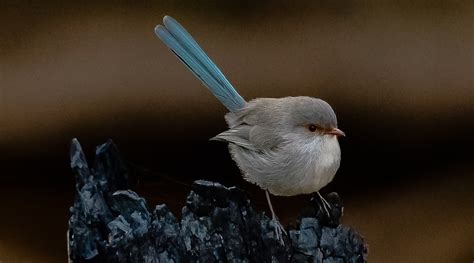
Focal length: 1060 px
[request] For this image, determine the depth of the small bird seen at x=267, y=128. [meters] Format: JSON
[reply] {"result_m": 0.490}
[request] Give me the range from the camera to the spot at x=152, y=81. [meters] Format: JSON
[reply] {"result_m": 0.522}
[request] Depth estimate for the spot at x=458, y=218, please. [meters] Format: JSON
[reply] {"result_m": 0.554}
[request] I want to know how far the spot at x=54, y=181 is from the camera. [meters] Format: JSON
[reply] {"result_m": 0.532}
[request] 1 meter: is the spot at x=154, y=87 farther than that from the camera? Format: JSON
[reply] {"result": false}
